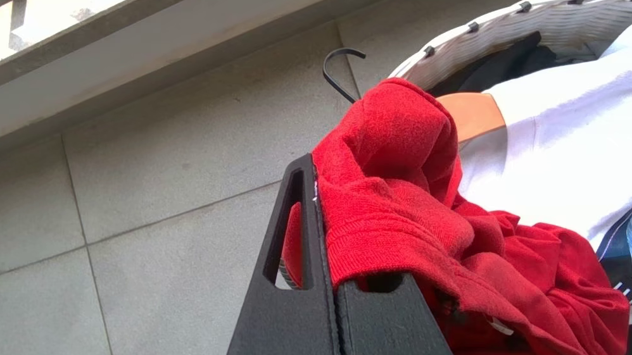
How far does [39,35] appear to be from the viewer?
504 millimetres

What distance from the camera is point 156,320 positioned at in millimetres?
743

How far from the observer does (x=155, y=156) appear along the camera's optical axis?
0.76 metres

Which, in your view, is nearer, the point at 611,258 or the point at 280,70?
the point at 611,258

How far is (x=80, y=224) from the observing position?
0.79m

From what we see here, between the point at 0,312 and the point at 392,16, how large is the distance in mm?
982

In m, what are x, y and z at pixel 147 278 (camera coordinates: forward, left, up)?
(0.753, 0.322, -0.192)

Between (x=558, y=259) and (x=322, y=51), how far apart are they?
0.53 meters

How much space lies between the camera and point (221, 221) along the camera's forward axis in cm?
73.3

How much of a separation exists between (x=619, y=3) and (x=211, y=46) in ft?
1.76

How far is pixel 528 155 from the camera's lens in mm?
351

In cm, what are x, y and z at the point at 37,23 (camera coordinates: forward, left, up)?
(50.5, 36.0, 20.0)

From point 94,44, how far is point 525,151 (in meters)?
0.55

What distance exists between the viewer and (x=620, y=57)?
32.0 centimetres

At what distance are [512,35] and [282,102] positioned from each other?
42.0 cm

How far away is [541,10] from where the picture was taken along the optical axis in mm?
348

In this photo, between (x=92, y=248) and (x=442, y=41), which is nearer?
(x=442, y=41)

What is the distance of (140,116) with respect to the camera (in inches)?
30.46

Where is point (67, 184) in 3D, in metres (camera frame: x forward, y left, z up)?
(0.795, 0.507, -0.014)

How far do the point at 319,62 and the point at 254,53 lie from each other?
0.401ft

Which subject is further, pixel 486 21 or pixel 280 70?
pixel 280 70
